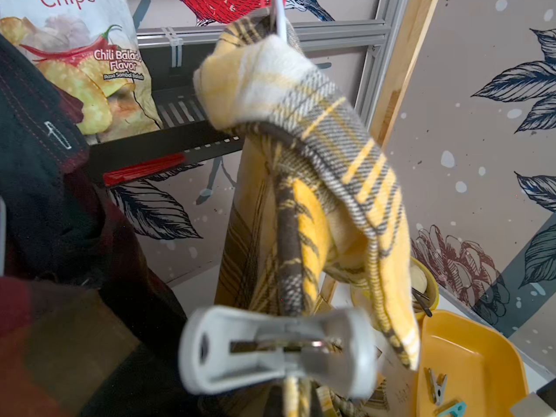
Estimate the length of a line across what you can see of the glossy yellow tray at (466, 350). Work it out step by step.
Physical size ≈ 17.1 cm
Opposite edges: (416, 407), (527, 389)
Size in the image = √((527 − 416)² + (407 − 389)²) = 112 px
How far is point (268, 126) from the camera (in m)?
0.098
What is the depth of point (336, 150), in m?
0.095
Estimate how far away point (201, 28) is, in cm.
38.9
